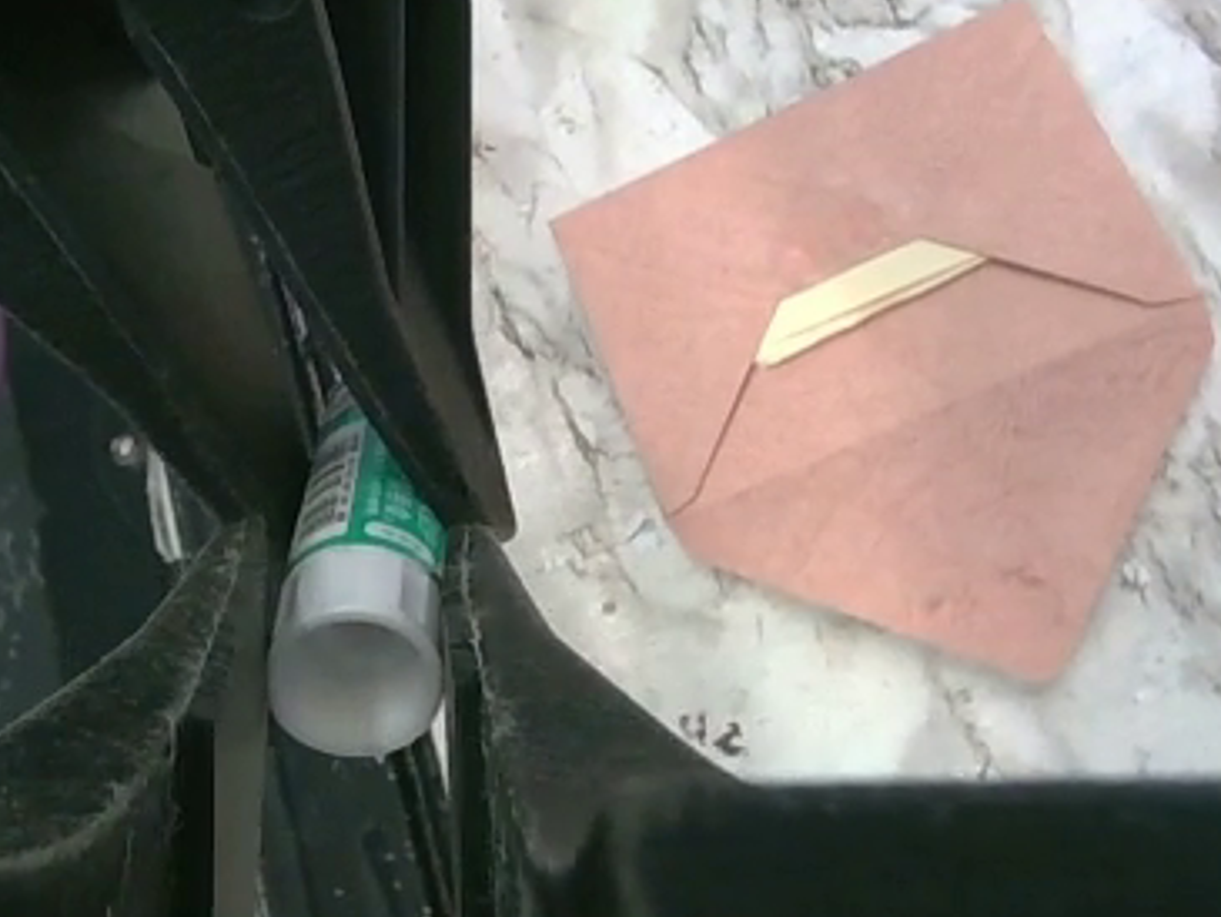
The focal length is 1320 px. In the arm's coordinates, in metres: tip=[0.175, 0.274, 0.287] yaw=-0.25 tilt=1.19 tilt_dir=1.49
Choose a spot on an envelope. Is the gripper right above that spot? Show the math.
Envelope: at (951, 490)
Spot straight below the gripper: (374, 552)
Gap right in the image ≈ 0.054 m
Gap up in the image ≈ 0.050 m
Image right, in the arm's axes = (cos(yaw), sin(yaw)) = (cos(-0.25), sin(-0.25)) = (0.969, -0.247)
Image up, in the arm's axes = (-sin(yaw), cos(yaw)) = (0.247, 0.969)
Move = gap right * image right + gap up * image up = 0.054 * (0.969, -0.247) + 0.050 * (0.247, 0.969) = (0.065, 0.035) m
Target = tip + move = (0.175, 0.274) + (0.065, 0.035) = (0.240, 0.309) m
Length of the move = sqrt(0.065^2 + 0.035^2) = 0.074 m
Lined up (within 0.02 m)? 0.074 >= 0.02, so no
